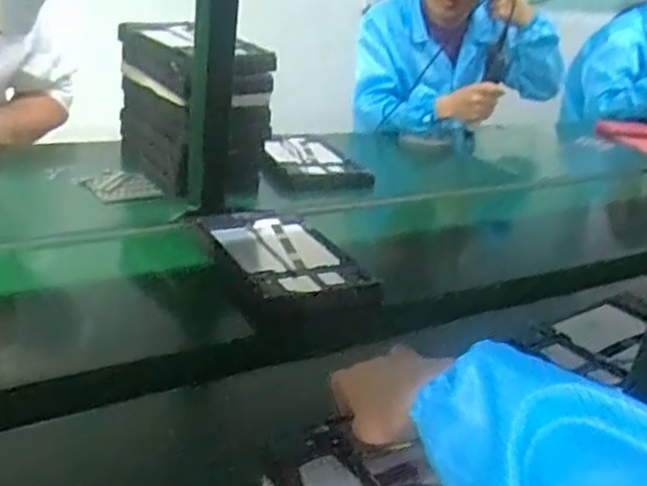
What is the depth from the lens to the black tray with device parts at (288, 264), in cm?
88.9
